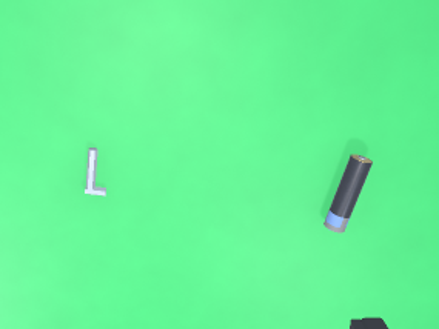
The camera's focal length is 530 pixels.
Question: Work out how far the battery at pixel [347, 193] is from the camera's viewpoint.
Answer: 43.6 cm

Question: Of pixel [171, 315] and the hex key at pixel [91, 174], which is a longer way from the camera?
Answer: pixel [171, 315]

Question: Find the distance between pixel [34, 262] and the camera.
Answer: 45.8 cm

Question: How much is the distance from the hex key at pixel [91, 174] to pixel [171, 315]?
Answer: 16.1 cm

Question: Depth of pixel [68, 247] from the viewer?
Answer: 45.4 cm

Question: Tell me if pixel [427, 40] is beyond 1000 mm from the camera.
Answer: no

